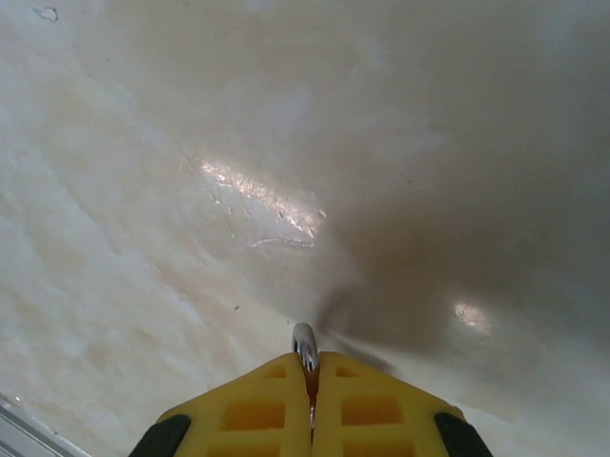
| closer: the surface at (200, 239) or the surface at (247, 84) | The surface at (247, 84) |
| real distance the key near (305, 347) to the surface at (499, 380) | 2 in |
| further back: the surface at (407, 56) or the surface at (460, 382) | The surface at (460, 382) |
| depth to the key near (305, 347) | 4 in |
